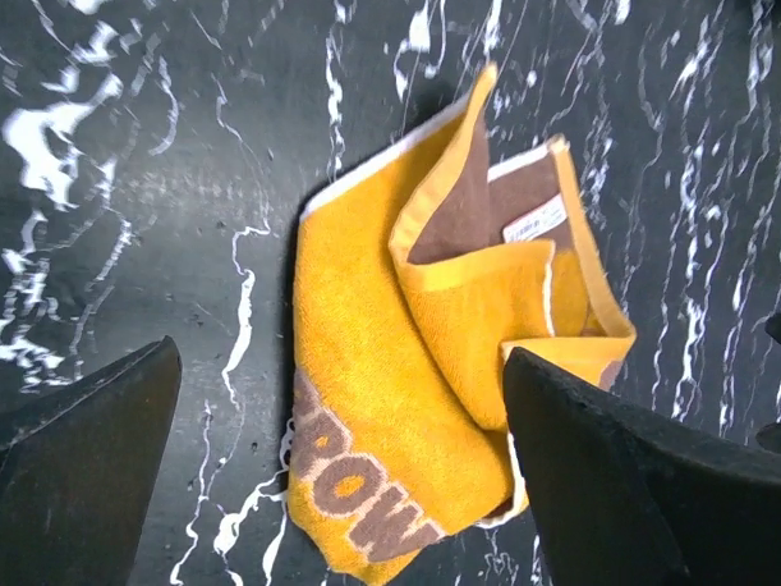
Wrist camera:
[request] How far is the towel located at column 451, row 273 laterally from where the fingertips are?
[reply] From here, 5.4 cm to the right.
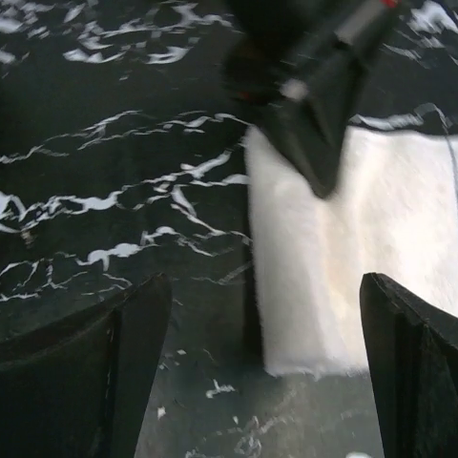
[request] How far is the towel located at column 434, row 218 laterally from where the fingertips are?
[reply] From here, 11.1 cm to the right.
